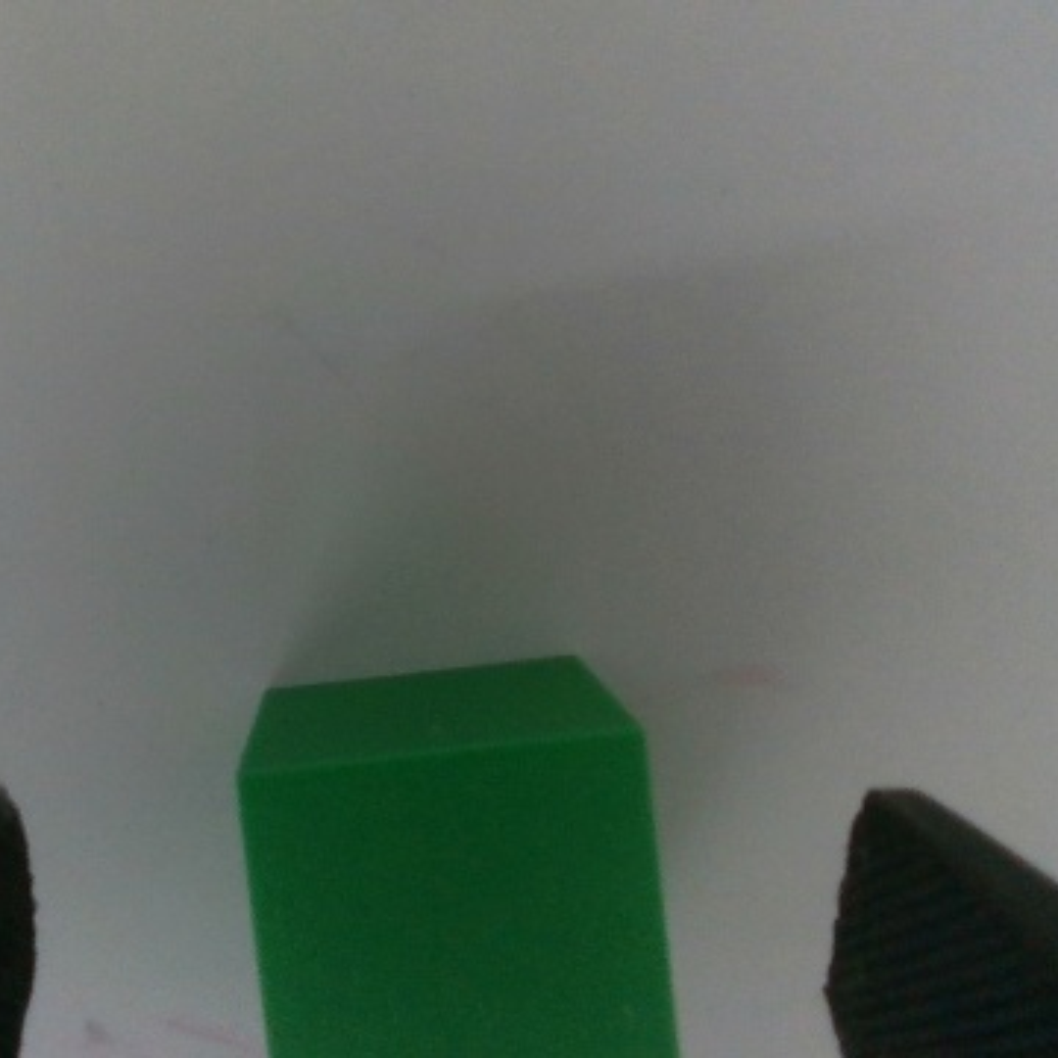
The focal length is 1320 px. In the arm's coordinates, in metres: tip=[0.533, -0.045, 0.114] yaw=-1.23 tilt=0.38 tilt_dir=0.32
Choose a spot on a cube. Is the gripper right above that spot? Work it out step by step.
Cube: pixel (445, 789)
Going straight down, the gripper lands at: (411, 819)
Gap right in the image ≈ 0.004 m
Gap up in the image ≈ 0.003 m
Image right, in the arm's axes = (cos(yaw), sin(yaw)) = (cos(-1.23), sin(-1.23)) = (0.334, -0.942)
Image up, in the arm's axes = (-sin(yaw), cos(yaw)) = (0.942, 0.334)
Move = gap right × image right + gap up × image up = 0.004 × (0.334, -0.942) + 0.003 × (0.942, 0.334) = (0.004, -0.003) m
New position = tip + move = (0.533, -0.045) + (0.004, -0.003) = (0.537, -0.048) m
Length of the move = √(0.004² + (-0.003)²) = 0.005 m
Lined up (within 0.02 m)? 0.005 < 0.02, so yes
